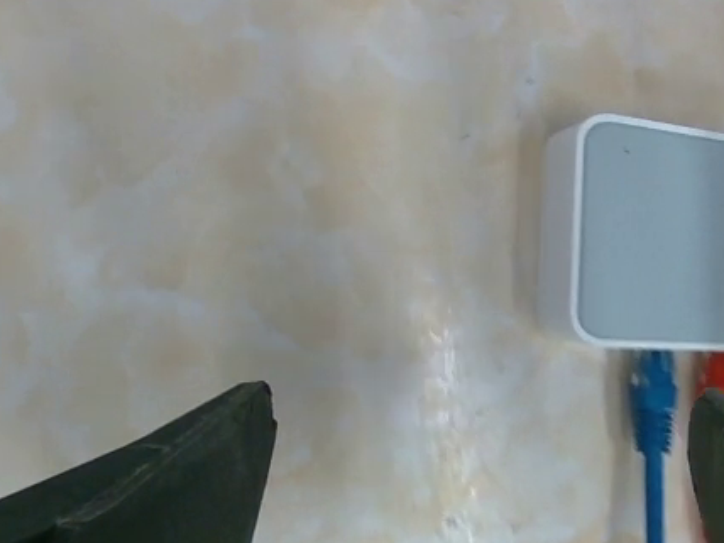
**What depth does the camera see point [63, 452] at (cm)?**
19 centimetres

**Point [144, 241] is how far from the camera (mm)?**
202 millimetres

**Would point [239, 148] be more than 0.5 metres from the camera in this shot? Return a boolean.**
false

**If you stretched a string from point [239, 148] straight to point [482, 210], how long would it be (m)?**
0.07 metres

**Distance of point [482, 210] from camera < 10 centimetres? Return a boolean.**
false

